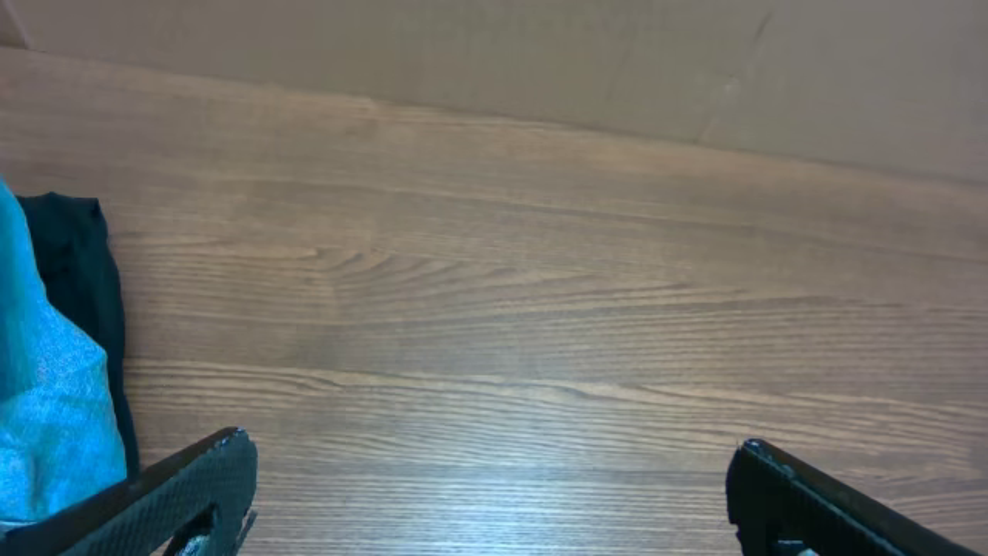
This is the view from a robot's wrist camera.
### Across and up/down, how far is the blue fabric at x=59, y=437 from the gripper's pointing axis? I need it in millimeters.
214mm to the left / 106mm down

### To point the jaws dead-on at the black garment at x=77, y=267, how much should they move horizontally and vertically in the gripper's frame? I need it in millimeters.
289mm to the left / 72mm down

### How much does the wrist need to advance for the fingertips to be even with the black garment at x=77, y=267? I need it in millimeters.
240mm

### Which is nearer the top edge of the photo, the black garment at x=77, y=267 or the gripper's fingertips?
the black garment at x=77, y=267

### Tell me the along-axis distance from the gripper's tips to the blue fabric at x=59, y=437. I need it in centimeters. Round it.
11cm

